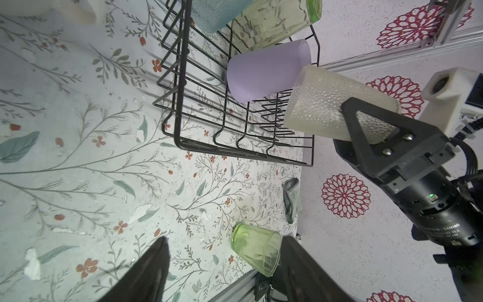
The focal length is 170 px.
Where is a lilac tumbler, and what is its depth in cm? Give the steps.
Position in the image: (262, 72)
Edges: (227, 82), (311, 61)
Apparent size = √((311 − 227)² + (82 − 61)²) = 87 px
Real size ≈ 14.3 cm
Depth = focal length × real size / apparent size = 170 × 14.3 / 87 = 27.9 cm
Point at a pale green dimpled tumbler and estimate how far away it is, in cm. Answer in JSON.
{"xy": [255, 241], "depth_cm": 34.9}
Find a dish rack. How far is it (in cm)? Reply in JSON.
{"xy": [245, 131], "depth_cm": 41.0}
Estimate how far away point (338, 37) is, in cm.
63.4
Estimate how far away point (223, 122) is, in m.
0.35
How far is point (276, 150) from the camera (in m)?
0.56
